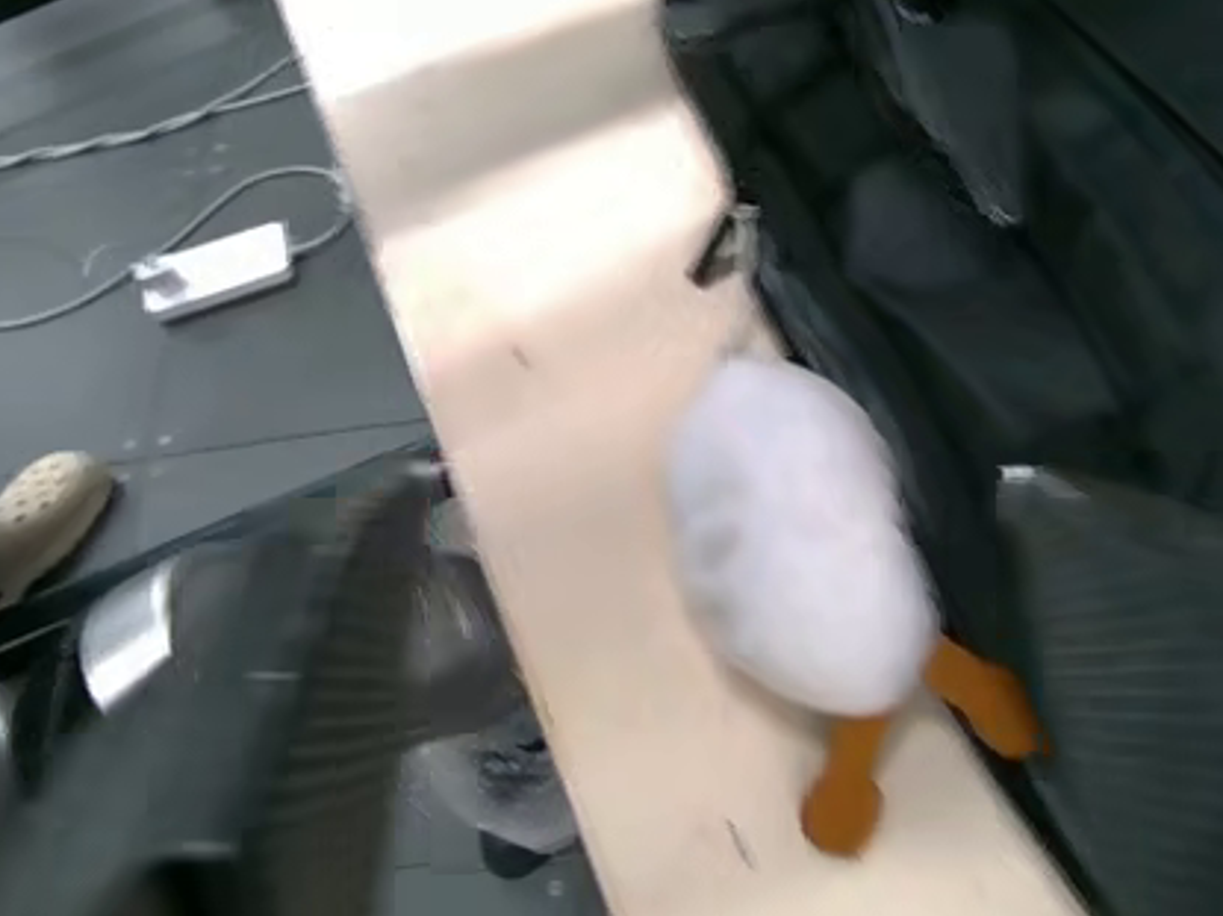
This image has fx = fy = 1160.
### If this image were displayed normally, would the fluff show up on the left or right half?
Right.

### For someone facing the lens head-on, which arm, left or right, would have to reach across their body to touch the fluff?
Right.

